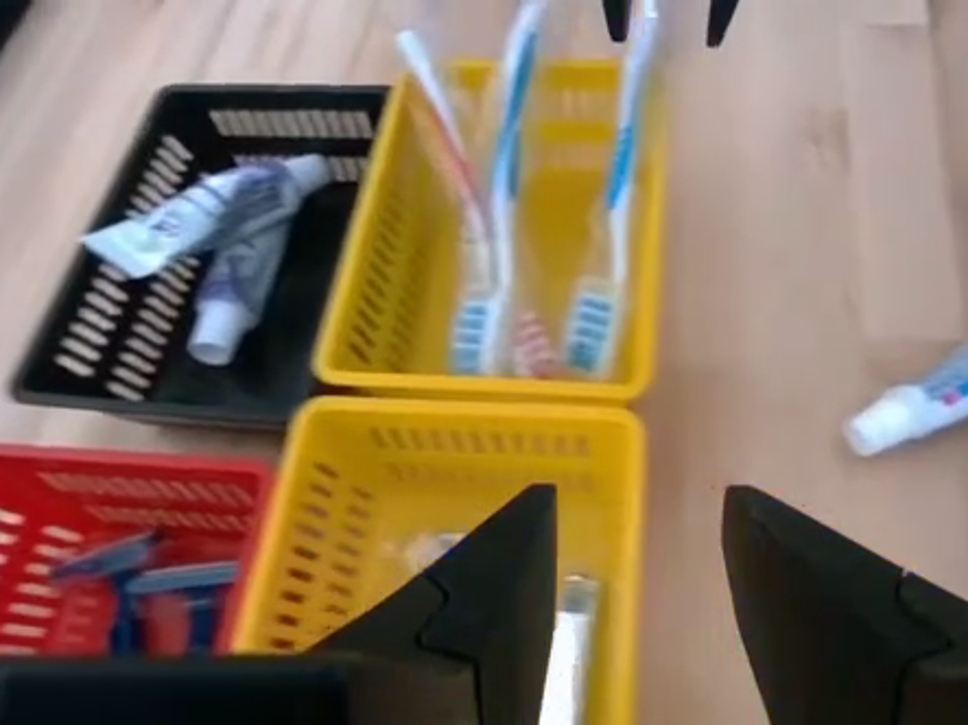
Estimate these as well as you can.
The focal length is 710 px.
Looking at the image, how far left or right of the fingertips is the yellow basket at (x=383, y=339)? A rough figure will do. Don't use digits. Left: nine centimetres
What is the depth gap between the gripper fingertips and the red basket at (x=38, y=503), along the approach direction only? A rough figure will do. Don't use digits. Thirteen centimetres
How far ahead of your fingertips is the toothbrush at (x=597, y=319), counting only the way the gripper faces? A rough figure will do. Don't use digits. Sixteen centimetres
Sideways move to line up with the red basket at (x=38, y=503), please. A rough figure will do. Don't use digits. Left: twenty centimetres
From the tips of the fingers, how far forward along the approach axis is the black basket at (x=105, y=363)? A rough figure will do. Don't use digits. Seventeen centimetres
If the gripper moves 30 centimetres in the direction it points, is it still short of the yellow basket at (x=383, y=339), or not? Answer yes or no. No
Side offset from my fingertips to the black basket at (x=105, y=363)? A rough figure will do. Don't use digits. Left: twenty centimetres
